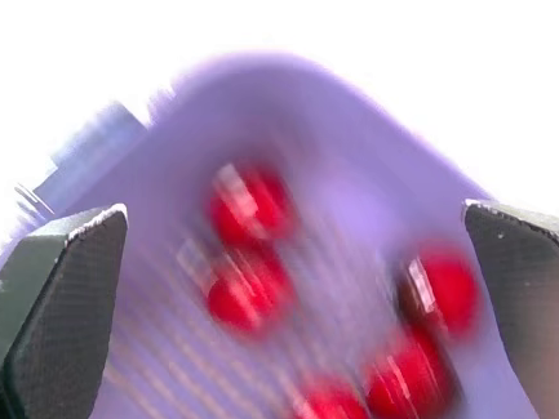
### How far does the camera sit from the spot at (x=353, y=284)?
20.2 centimetres or so.

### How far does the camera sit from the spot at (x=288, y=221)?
20.1 centimetres or so.

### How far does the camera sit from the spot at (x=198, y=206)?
20.7 centimetres or so.

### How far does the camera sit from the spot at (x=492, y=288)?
9.3 centimetres or so.

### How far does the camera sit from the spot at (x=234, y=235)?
19.1 centimetres or so.

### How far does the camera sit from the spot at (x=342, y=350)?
19.5 centimetres or so.

